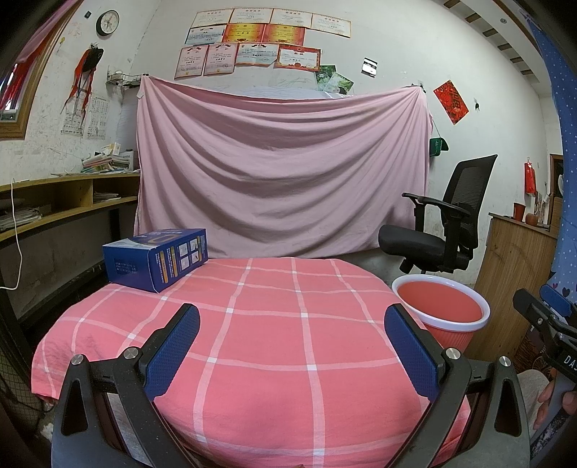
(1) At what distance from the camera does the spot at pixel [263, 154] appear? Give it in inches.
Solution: 45.4
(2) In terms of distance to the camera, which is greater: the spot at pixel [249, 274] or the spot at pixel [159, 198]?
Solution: spot at pixel [159, 198]
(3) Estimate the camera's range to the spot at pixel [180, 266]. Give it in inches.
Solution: 14.5
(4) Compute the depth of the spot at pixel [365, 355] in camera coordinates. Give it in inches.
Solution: 8.7
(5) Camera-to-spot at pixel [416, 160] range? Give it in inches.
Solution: 47.5
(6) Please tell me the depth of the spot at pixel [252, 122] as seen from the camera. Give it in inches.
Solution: 42.5
